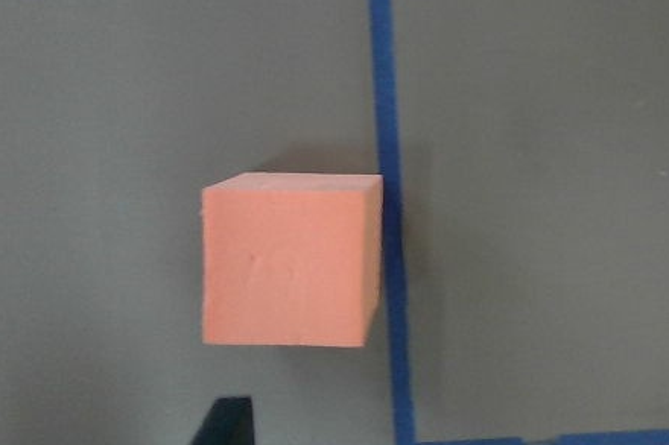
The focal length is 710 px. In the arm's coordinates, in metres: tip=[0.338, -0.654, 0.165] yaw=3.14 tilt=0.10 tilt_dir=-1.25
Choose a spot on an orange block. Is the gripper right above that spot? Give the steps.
Orange block: pixel (292, 240)
Going straight down, the gripper lands at: (453, 278)
Gap right in the image ≈ -0.059 m
Gap up in the image ≈ 0.026 m
Image right, in the arm's axes = (cos(yaw), sin(yaw)) = (cos(3.14), sin(3.14)) = (-1.000, 0.002)
Image up, in the arm's axes = (-sin(yaw), cos(yaw)) = (-0.002, -1.000)
Move = gap right * image right + gap up * image up = -0.059 * (-1.000, 0.002) + 0.026 * (-0.002, -1.000) = (0.059, -0.026) m
Goal = tip + move = (0.338, -0.654) + (0.059, -0.026) = (0.397, -0.680) m
Length of the move = sqrt(0.059^2 + (-0.026)^2) = 0.064 m
Lined up (within 0.02 m)? 0.064 >= 0.02, so no
